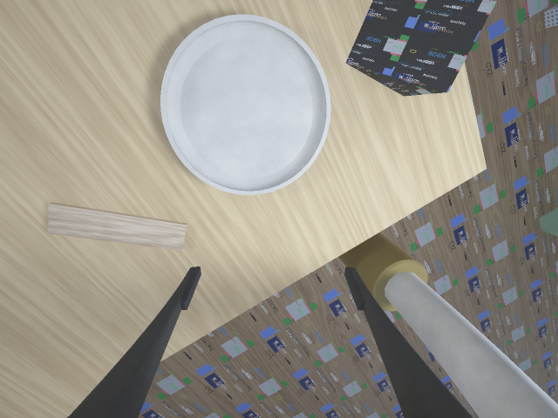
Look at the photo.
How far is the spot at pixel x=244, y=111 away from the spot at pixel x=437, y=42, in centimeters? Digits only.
20
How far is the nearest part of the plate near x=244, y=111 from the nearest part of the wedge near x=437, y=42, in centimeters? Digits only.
3
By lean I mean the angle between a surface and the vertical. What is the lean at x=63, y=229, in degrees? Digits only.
90
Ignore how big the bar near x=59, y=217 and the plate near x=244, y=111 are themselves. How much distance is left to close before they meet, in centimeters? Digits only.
6
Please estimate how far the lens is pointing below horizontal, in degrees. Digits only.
67
